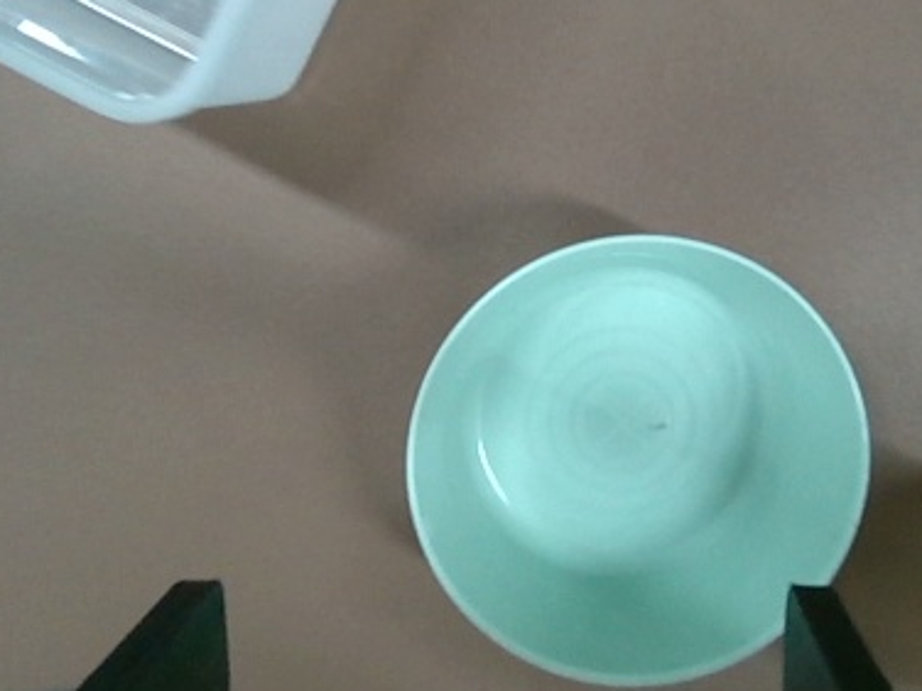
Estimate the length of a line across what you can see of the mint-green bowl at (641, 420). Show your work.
True size ~ 11.7 cm
Opposite edges: (473, 623), (799, 297)
Size in the image = sqrt((799 - 473)**2 + (623 - 297)**2) = 461 px
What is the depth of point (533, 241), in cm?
27.8
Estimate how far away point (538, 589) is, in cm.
27.2
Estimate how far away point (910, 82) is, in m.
0.277
